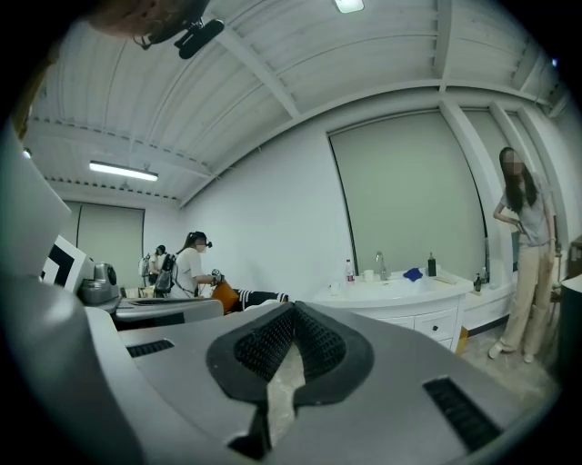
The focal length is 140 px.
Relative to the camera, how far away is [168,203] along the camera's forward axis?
125.79 inches

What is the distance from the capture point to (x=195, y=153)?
78.24 inches

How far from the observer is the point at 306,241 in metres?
1.592

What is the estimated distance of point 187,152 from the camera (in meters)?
1.909

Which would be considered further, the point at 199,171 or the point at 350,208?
the point at 199,171

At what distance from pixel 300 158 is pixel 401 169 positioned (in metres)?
1.258

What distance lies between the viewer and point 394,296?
31.97 inches

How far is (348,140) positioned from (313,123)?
0.552 m

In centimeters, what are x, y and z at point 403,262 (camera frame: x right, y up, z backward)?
(117.7, -31.3, -122.6)

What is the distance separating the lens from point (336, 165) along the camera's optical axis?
5.344ft

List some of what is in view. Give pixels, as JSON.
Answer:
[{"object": "person", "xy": [522, 245]}]

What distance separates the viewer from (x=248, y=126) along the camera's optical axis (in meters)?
1.751

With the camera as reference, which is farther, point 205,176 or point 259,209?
point 205,176

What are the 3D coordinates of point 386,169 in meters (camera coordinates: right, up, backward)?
(1.087, 0.743, -1.349)

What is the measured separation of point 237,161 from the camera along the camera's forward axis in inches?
93.57

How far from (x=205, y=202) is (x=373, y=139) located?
136.21 inches

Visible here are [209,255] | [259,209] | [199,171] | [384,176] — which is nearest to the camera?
[384,176]

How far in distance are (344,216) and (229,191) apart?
2.102 m
